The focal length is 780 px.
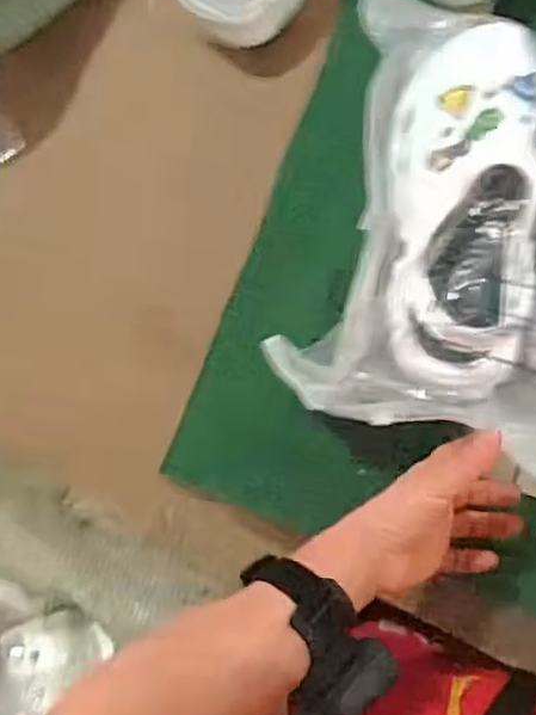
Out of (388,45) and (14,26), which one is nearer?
(388,45)

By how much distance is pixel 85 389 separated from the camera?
2.524 feet

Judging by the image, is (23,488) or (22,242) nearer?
(23,488)

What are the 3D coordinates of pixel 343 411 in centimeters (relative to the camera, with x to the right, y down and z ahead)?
(5.1, 3.6, 51.0)

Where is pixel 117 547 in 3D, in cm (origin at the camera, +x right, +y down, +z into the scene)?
(-10.5, 13.8, 57.1)

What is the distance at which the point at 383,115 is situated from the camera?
580 mm

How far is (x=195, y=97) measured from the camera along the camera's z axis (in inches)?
29.39

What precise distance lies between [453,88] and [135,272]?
35.9 centimetres

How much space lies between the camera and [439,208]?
0.507 m

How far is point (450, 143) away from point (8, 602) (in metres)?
0.461

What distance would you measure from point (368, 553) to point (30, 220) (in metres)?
0.458

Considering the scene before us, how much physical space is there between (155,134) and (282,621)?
0.509 metres

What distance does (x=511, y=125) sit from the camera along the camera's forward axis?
49.8 cm

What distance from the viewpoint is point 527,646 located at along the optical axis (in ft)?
1.841

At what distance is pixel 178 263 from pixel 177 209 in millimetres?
51

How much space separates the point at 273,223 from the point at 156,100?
194mm

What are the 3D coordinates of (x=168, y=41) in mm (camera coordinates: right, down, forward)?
(-82, -276, 724)

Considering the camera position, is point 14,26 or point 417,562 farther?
point 14,26

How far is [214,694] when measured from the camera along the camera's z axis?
34.2 cm

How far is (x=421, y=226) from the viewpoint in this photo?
0.514 metres

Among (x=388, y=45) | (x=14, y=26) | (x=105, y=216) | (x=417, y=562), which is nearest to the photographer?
(x=417, y=562)

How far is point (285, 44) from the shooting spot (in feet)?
2.318

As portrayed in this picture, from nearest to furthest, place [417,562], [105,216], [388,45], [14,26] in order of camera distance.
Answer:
[417,562]
[388,45]
[14,26]
[105,216]
